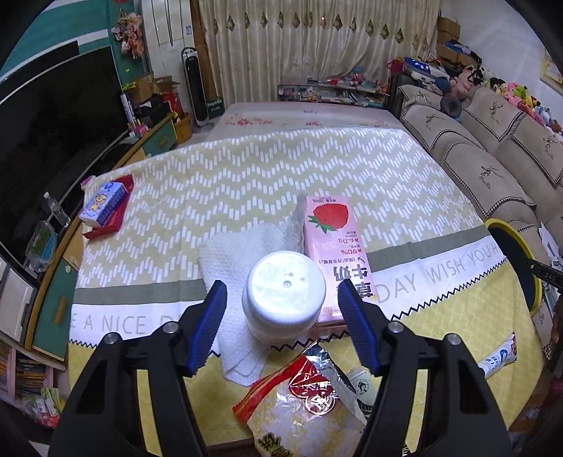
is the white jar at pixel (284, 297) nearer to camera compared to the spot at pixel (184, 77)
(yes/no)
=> Yes.
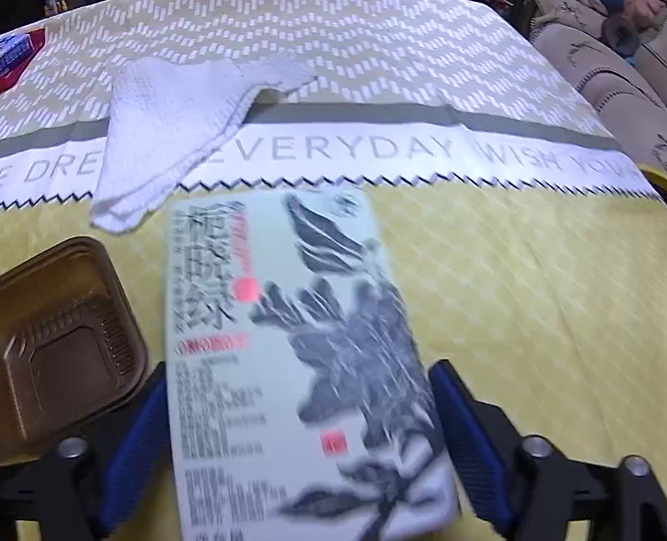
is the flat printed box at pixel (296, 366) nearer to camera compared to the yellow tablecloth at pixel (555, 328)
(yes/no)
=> Yes.
